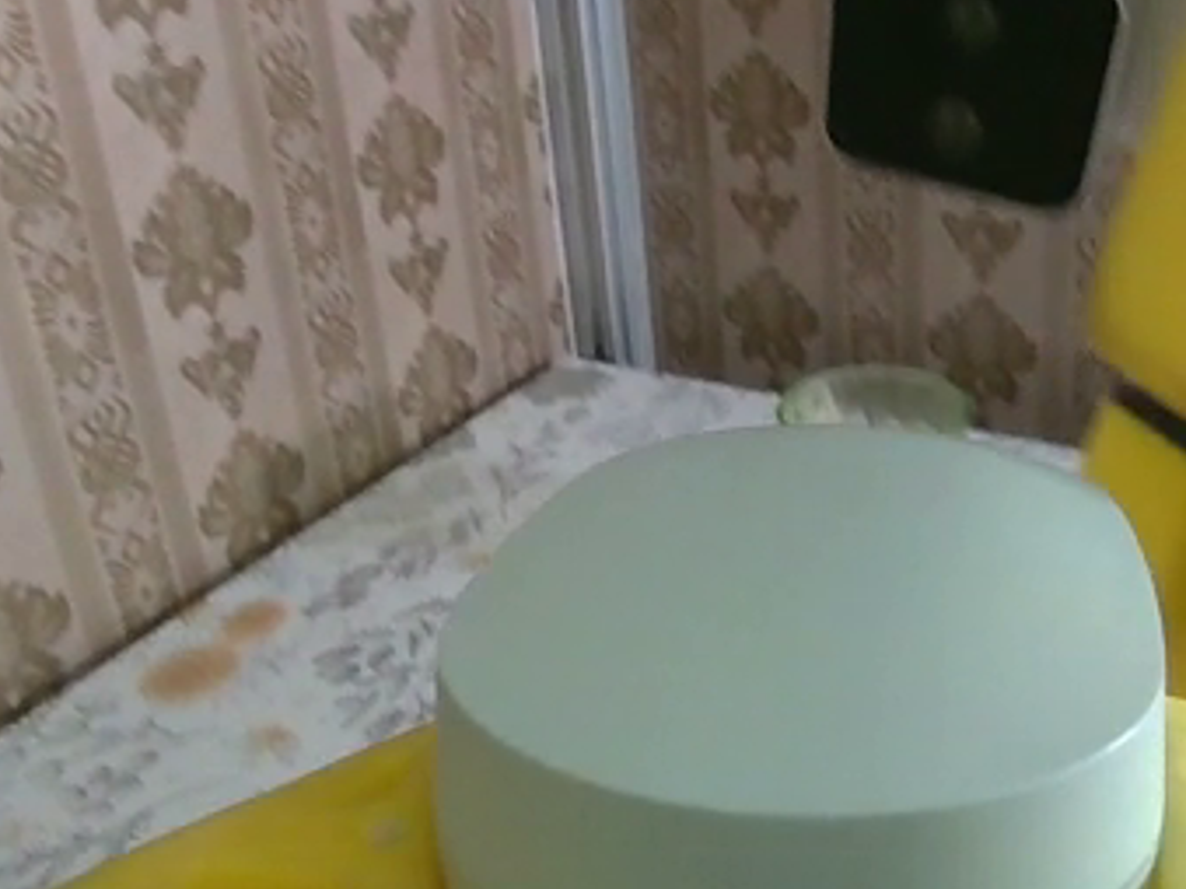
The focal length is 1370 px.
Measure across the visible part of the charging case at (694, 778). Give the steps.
Real size ≈ 3.4 cm
Edges: (439, 778), (1163, 778)
Apparent size = 1163 - 439 = 724 px
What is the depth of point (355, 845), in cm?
7.0
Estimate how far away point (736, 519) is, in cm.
7.9
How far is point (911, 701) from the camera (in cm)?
6.2
